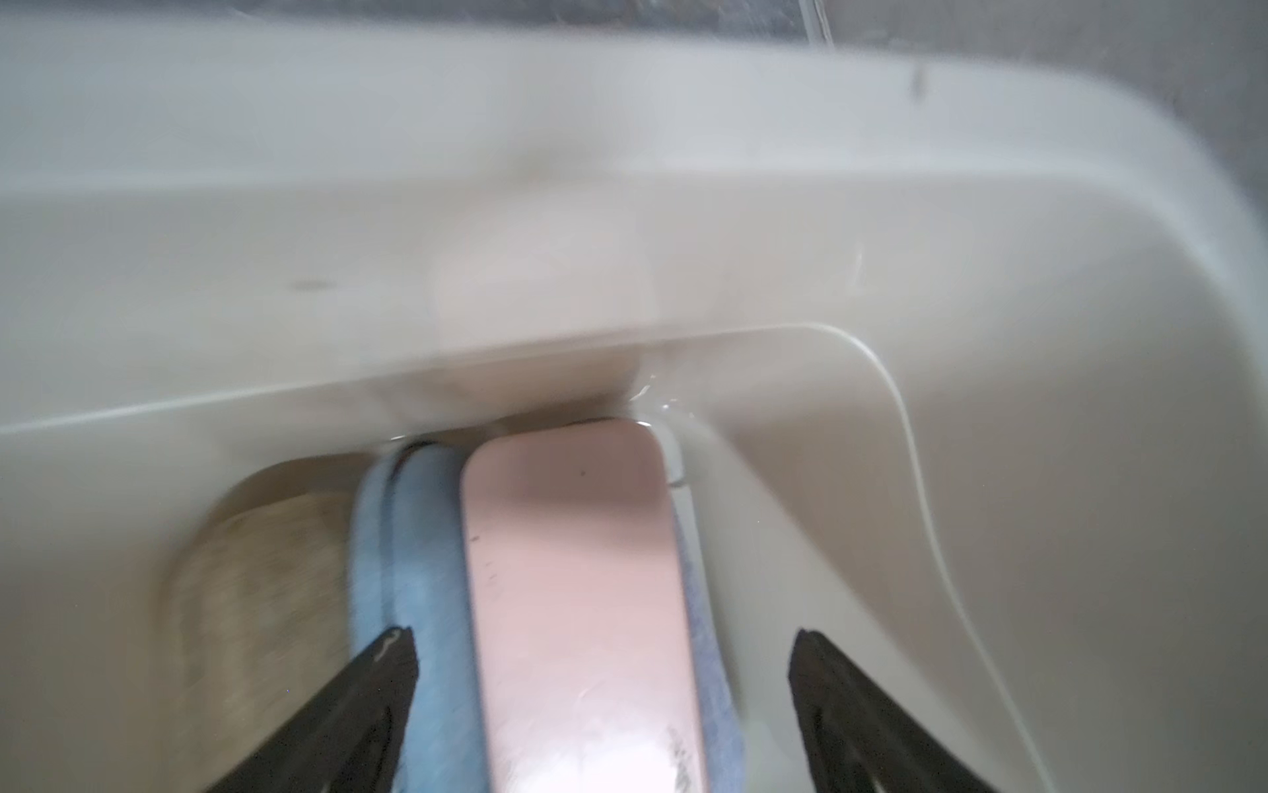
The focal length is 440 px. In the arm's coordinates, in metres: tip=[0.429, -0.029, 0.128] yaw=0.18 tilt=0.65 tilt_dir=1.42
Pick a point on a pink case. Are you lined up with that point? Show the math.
Pink case: pixel (577, 582)
Where the gripper would land, going straight down: (578, 593)
Error right in the image ≈ -0.001 m
Error up in the image ≈ 0.002 m
Image right, in the arm's axes = (cos(yaw), sin(yaw)) = (cos(0.18), sin(0.18)) = (0.984, 0.179)
Image up, in the arm's axes = (-sin(yaw), cos(yaw)) = (-0.179, 0.984)
Move = error right × image right + error up × image up = -0.001 × (0.984, 0.179) + 0.002 × (-0.179, 0.984) = (-0.001, 0.002) m
Goal = tip + move = (0.429, -0.029) + (-0.001, 0.002) = (0.428, -0.027) m
Length of the move = √((-0.001)² + 0.002²) = 0.002 m
Lined up (within 0.02 m)? 0.002 < 0.02, so yes
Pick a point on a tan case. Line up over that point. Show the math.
Tan case: pixel (259, 569)
Where the gripper would land, going straight down: (578, 593)
Error right in the image ≈ -0.090 m
Error up in the image ≈ 0.008 m
Image right, in the arm's axes = (cos(yaw), sin(yaw)) = (cos(0.18), sin(0.18)) = (0.984, 0.179)
Image up, in the arm's axes = (-sin(yaw), cos(yaw)) = (-0.179, 0.984)
Move = error right × image right + error up × image up = -0.090 × (0.984, 0.179) + 0.008 × (-0.179, 0.984) = (-0.090, -0.008) m
Goal = tip + move = (0.429, -0.029) + (-0.090, -0.008) = (0.339, -0.037) m
Length of the move = √((-0.090)² + (-0.008)²) = 0.090 m
Lined up already (within 0.02 m)? 0.090 ≥ 0.02, so no
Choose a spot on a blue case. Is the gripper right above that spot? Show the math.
Blue case: pixel (413, 548)
Where the gripper would land, going straight down: (578, 593)
Error right in the image ≈ -0.049 m
Error up in the image ≈ 0.013 m
Image right, in the arm's axes = (cos(yaw), sin(yaw)) = (cos(0.18), sin(0.18)) = (0.984, 0.179)
Image up, in the arm's axes = (-sin(yaw), cos(yaw)) = (-0.179, 0.984)
Move = error right × image right + error up × image up = -0.049 × (0.984, 0.179) + 0.013 × (-0.179, 0.984) = (-0.051, 0.004) m
Goal = tip + move = (0.429, -0.029) + (-0.051, 0.004) = (0.378, -0.025) m
Length of the move = √((-0.051)² + 0.004²) = 0.051 m
Lined up (within 0.02 m)? 0.051 ≥ 0.02, so no
